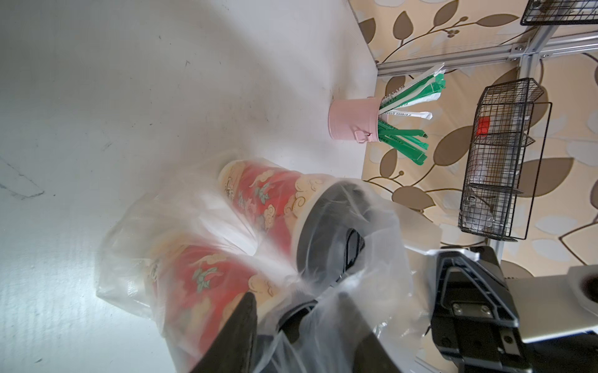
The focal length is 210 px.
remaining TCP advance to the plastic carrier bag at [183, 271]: 5.4 centimeters.
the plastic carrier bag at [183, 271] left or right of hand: Left.
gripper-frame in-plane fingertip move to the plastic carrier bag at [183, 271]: Left by 8.9 centimeters and down by 4.1 centimeters.
